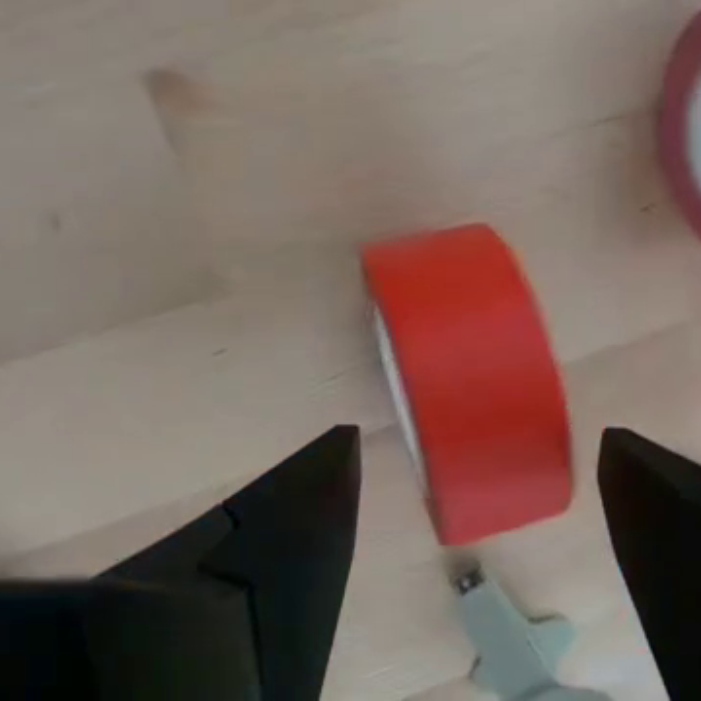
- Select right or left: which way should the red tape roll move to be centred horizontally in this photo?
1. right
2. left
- 2
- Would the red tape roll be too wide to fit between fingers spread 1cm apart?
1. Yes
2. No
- 1
